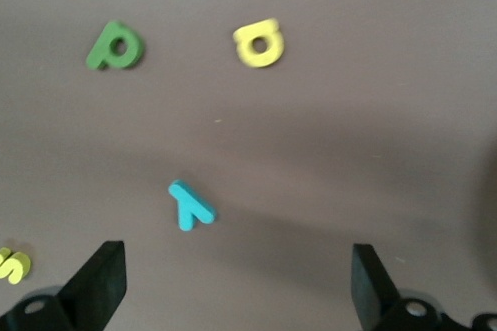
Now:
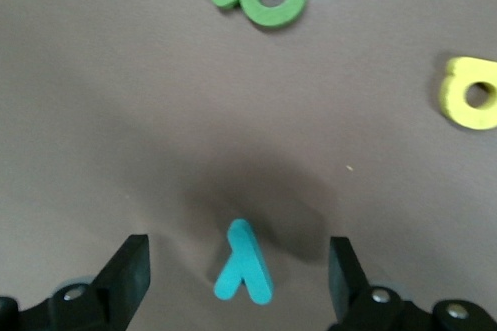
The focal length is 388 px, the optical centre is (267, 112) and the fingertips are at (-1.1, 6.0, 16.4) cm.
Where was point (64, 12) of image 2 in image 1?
[19, 112]
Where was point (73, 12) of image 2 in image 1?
[24, 110]
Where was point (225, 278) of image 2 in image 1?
[182, 218]
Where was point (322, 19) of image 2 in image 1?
[156, 46]
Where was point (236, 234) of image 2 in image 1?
[175, 190]
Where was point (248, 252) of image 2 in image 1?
[186, 196]
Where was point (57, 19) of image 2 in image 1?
[18, 118]
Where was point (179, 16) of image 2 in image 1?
[79, 83]
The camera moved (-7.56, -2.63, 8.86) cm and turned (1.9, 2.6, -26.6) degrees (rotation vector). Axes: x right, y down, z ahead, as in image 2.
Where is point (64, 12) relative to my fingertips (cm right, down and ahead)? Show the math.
Same point in image 1: (19, 112)
Lens distortion: small
Corrected for the turn = (19, 112) rotated by (-1.9, -2.6, 26.6) degrees = (19, 7)
Parallax in x = 19 - 64 = -45 px
Pixels from centre = 19 - 267 = -248 px
Depth = (focal length * move right - pixels from centre * move ahead) / parallax = (388 * (-7.56) - (-248) * 8.86) / (-45) = (-2933.28 - (-2197.28)) / (-45) = -736 / (-45) = 16.4 cm
Right of the camera = (x - centre x) * depth / focal length = (64 - 267) * 16.4 / 388 = -8.6 cm
Down from the camera = (y - centre y) * depth / focal length = (12 - 112) * 16.4 / 388 = -4.2 cm
From the fingertips = (right, down, depth) - fingertips = (-8.6, -4.2, 16.4) - (-1.1, 6.0, 16.4) = (-7.5, -10.2, 0.0) cm
Between the fingers? no
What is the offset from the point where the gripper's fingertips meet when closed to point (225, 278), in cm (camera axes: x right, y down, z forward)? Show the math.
Same point in image 1: (182, 218)
Lens distortion: small
Corrected for the turn = (182, 218) rotated by (-1.9, -2.6, 26.6) degrees = (121, 178)
Parallax in x = 121 - 225 = -104 px
Pixels from centre = 121 - 267 = -146 px
Depth = (focal length * move right - pixels from centre * move ahead) / parallax = (388 * (-7.56) - (-146) * 8.86) / (-104) = (-2933.28 - (-1293.56)) / (-104) = -1639.72 / (-104) = 15.8 cm
Right of the camera = (x - centre x) * depth / focal length = (225 - 267) * 15.8 / 388 = -1.7 cm
Down from the camera = (y - centre y) * depth / focal length = (278 - 112) * 15.8 / 388 = 6.8 cm
From the fingertips = (right, down, depth) - fingertips = (-1.7, 6.8, 15.8) - (-1.1, 6.0, 16.4) = (-0.6, 0.8, -0.6) cm
Between the fingers? yes
